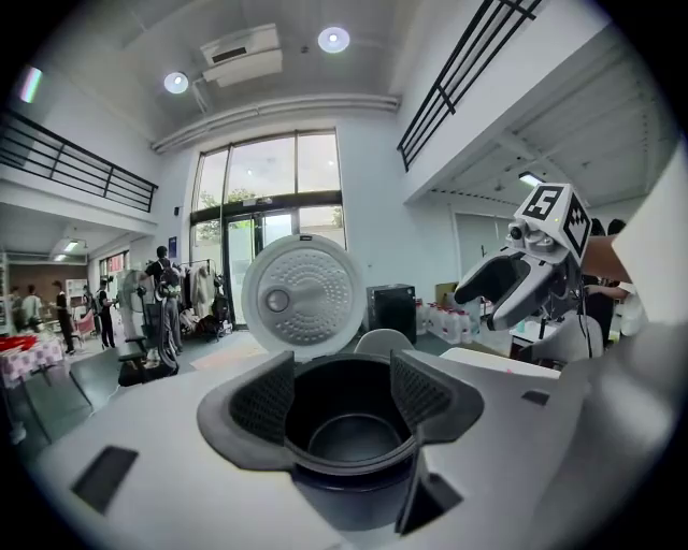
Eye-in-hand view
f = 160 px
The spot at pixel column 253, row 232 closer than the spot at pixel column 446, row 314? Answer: no
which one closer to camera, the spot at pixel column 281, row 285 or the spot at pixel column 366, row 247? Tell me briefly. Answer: Going with the spot at pixel column 281, row 285.
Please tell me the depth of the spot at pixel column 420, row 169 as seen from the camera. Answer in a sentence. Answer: That's 239 centimeters.
